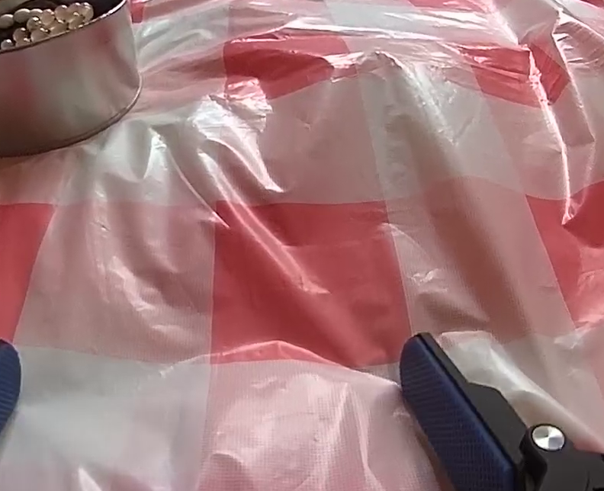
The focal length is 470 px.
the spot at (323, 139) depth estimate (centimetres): 16.4
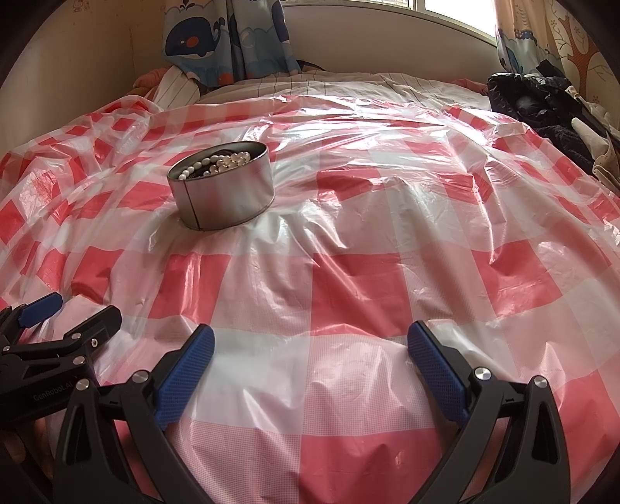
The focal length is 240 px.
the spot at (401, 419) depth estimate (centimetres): 7.7
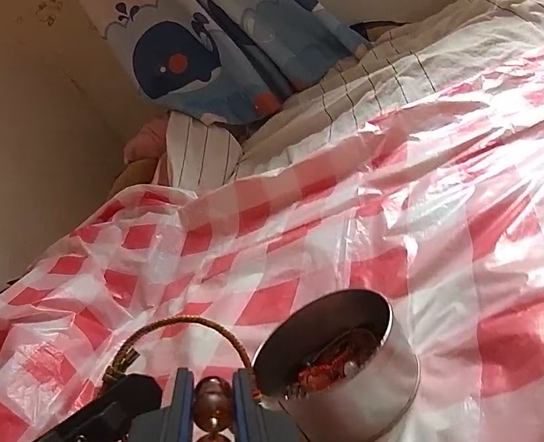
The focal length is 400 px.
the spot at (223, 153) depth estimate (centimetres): 88.8
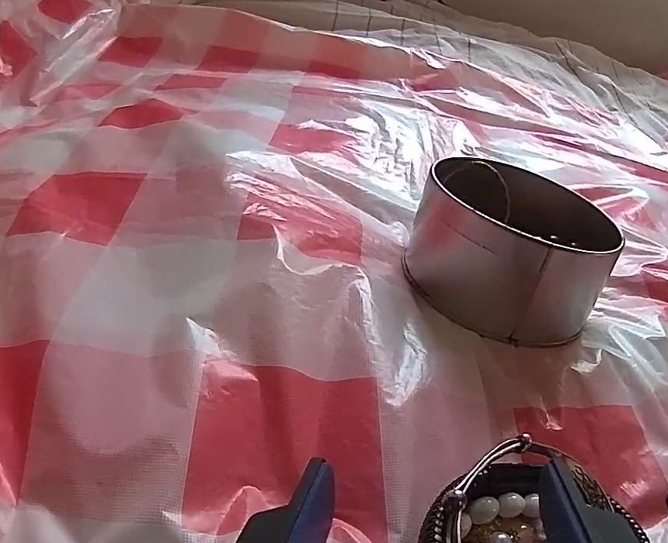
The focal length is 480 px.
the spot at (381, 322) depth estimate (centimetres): 17.2
